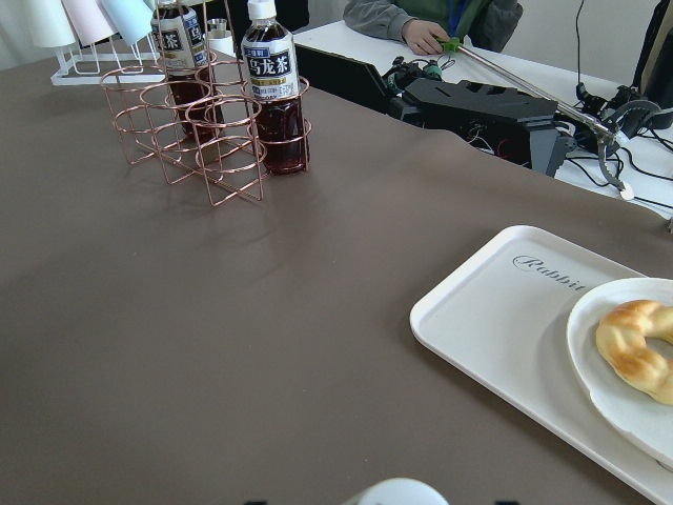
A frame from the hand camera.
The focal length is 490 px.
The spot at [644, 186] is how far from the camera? approximately 0.824 metres
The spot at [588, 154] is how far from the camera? approximately 0.909 metres
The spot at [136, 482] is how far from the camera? approximately 0.354 metres
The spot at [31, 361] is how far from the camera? approximately 0.437 metres
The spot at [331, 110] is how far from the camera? approximately 0.821 metres
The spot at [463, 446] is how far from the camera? approximately 0.371 metres
